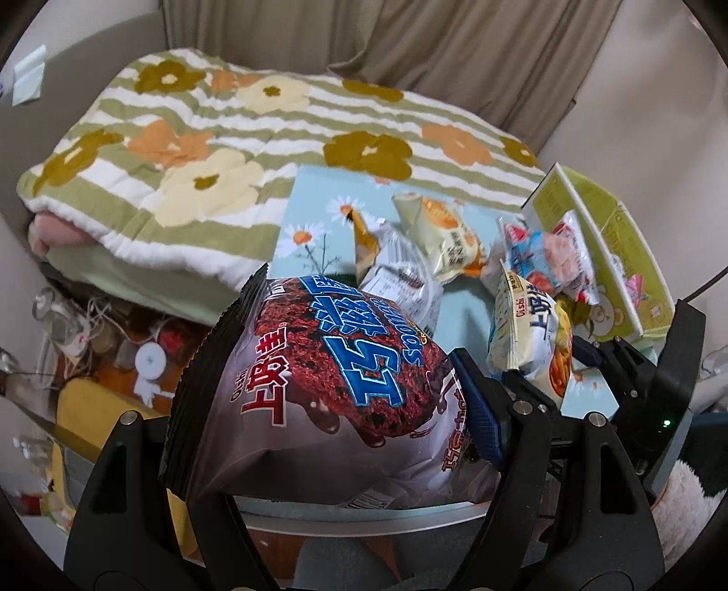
(1) From the camera, how far is the brown chocolate bag at (328, 391) in centimeters? Format: JSON
Solution: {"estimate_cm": 6.9}
(2) I'd like the distance from the camera to the striped flowered blanket at (219, 150). I need it in centimeters. Format: JSON
Solution: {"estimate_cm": 60.5}
(3) Is the point at (348, 61) more distant from the camera than 80 cm? Format: JSON
Solution: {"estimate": true}
